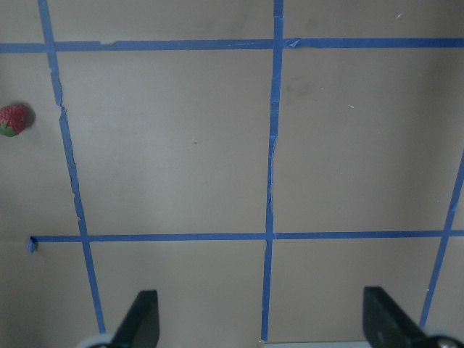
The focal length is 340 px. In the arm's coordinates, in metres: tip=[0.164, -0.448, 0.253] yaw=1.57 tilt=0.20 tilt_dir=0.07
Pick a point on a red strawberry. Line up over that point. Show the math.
Red strawberry: pixel (13, 115)
Going straight down, the gripper lands at: (241, 159)
Error right in the picture ≈ -0.246 m
Error up in the picture ≈ 0.062 m
Picture right, in the arm's axes = (cos(yaw), sin(yaw)) = (cos(1.57), sin(1.57)) = (0.001, 1.000)
Picture up, in the arm's axes = (-sin(yaw), cos(yaw)) = (-1.000, 0.001)
Move = error right * picture right + error up * picture up = -0.246 * (0.001, 1.000) + 0.062 * (-1.000, 0.001) = (-0.062, -0.246) m
Goal = tip + move = (0.164, -0.448) + (-0.062, -0.246) = (0.102, -0.694) m
Distance to move = sqrt((-0.062)^2 + (-0.246)^2) = 0.254 m
Lined up to begin with (within 0.02 m)? 0.254 >= 0.02, so no
